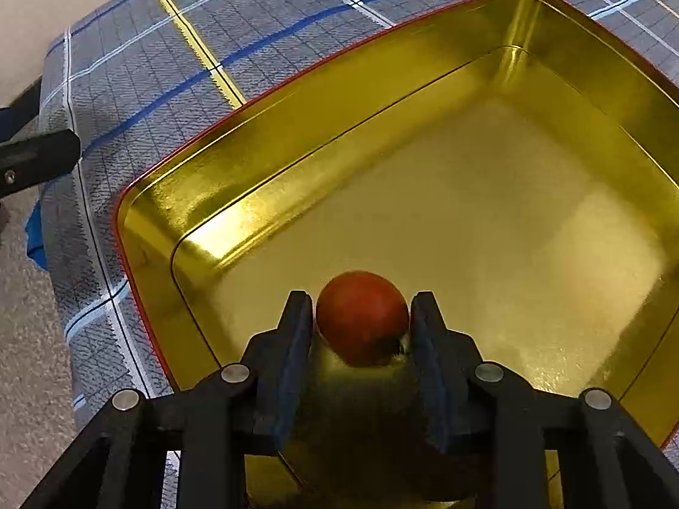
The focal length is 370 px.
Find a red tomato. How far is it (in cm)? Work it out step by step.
Position in the image: (360, 311)
Endpoints: (328, 343), (397, 289)
Apparent size = √((397 − 328)² + (343 − 289)²) = 88 px
True size ≈ 2.6 cm
Depth = focal length × true size / apparent size = 370 × 2.6 / 88 = 10.9 cm
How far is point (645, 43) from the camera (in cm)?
22.0
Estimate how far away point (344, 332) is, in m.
0.102
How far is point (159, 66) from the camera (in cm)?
22.0
